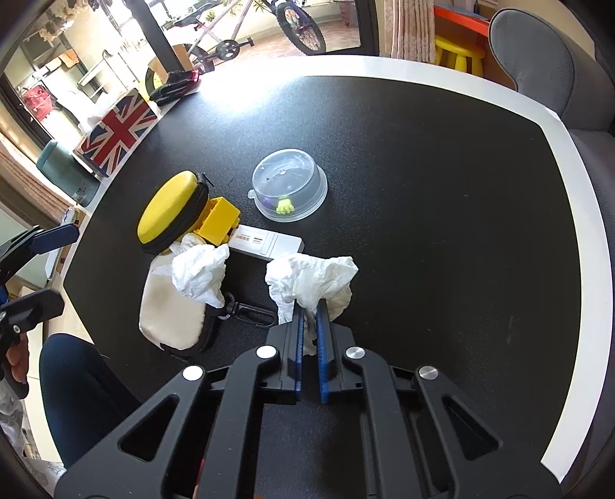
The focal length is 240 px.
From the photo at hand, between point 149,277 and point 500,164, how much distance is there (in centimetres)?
33.0

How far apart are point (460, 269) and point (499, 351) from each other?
0.064m

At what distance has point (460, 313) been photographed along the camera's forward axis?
0.123 meters

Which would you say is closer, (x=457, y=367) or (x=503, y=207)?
(x=457, y=367)

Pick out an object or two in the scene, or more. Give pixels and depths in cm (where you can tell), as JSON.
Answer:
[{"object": "yellow block", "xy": [218, 220], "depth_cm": 16.0}, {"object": "clear plastic lid", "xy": [289, 183]}, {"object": "yellow round case", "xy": [170, 209], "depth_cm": 14.6}, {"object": "white flat box", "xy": [265, 243], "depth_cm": 16.2}, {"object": "beige pouch", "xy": [170, 311], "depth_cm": 14.8}]

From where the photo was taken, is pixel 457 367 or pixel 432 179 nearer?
pixel 457 367

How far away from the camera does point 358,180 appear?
17.9 cm

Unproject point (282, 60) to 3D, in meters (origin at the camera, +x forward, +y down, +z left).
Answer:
(0.333, -0.348, 0.046)

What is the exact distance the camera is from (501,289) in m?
0.120

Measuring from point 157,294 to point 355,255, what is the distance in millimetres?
153

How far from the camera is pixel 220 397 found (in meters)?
0.064

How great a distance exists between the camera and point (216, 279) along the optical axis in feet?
0.431

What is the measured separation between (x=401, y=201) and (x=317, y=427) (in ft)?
0.542

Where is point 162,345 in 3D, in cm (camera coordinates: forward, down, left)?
(14.1, 7.2, 10.8)

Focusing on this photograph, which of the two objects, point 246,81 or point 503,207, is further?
point 246,81

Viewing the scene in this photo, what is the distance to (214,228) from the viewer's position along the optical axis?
158 millimetres

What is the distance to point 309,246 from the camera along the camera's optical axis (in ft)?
0.540

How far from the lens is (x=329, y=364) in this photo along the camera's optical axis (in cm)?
7.5
